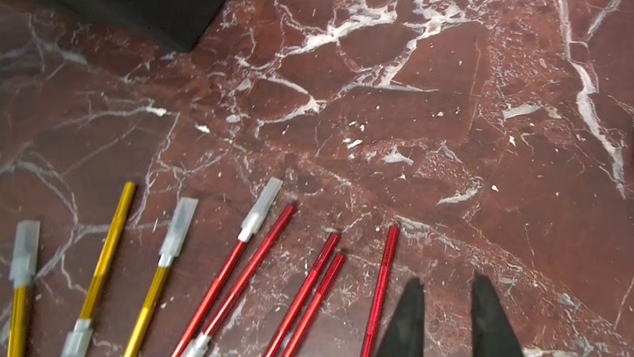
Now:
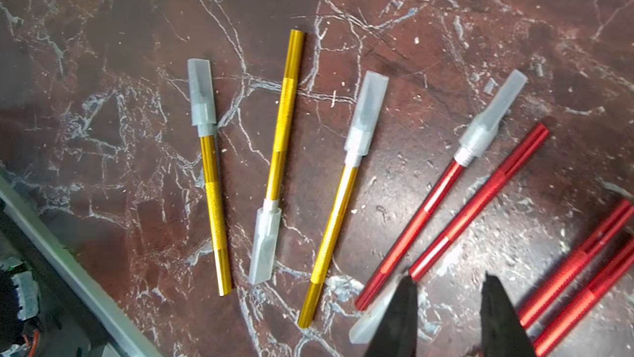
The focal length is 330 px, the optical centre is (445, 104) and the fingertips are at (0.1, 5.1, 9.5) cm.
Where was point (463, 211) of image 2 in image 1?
[244, 273]
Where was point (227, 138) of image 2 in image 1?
[44, 284]
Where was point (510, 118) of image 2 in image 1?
[275, 206]
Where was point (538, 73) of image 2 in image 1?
[289, 178]
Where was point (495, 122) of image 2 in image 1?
[264, 211]
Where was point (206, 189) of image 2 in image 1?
[9, 339]
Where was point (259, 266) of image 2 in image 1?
out of view
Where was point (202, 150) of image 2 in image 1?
[14, 301]
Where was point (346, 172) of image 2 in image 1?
[158, 272]
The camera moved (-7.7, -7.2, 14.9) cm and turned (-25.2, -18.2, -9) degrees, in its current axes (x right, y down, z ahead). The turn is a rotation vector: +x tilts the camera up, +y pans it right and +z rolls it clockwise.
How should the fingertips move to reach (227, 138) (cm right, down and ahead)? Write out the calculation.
In image 1: (44, 284)
Lens distortion: small, but non-square pixels can throw off triangulation
Estimated depth ≈ 21.5 cm
Right of the camera ≈ -14.3 cm
Down from the camera ≈ 2.0 cm
From the fingertips = (right, down, depth) - fingertips = (-14.3, 2.0, 21.5) - (0.1, 5.1, 9.5) = (-14.4, -3.1, 12.0) cm
Is that point where the fingertips would close? no
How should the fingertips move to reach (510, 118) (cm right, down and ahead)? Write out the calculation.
In image 1: (275, 206)
Lens distortion: small
Corrected for the turn = (275, 206) rotated by (25.2, 18.2, 9) degrees = (394, 37)
Parallax in x = 394 - 510 = -116 px
Pixels from centre = 394 - 445 = -51 px
Depth = (focal length × move right - pixels from centre × move ahead) / parallax = (330 × (-7.7) - (-51) × 14.9) / (-116) = (-2541 - (-759.9)) / (-116) = -1781.1 / (-116) = 15.4 cm
Right of the camera = (x - centre x) × depth / focal length = (510 - 445) × 15.4 / 330 = 3.0 cm
Down from the camera = (y - centre y) × depth / focal length = (118 - 104) × 15.4 / 330 = 0.7 cm
From the fingertips = (right, down, depth) - fingertips = (3.0, 0.7, 15.4) - (0.1, 5.1, 9.5) = (2.9, -4.4, 5.9) cm
Is that point where the fingertips would close? no
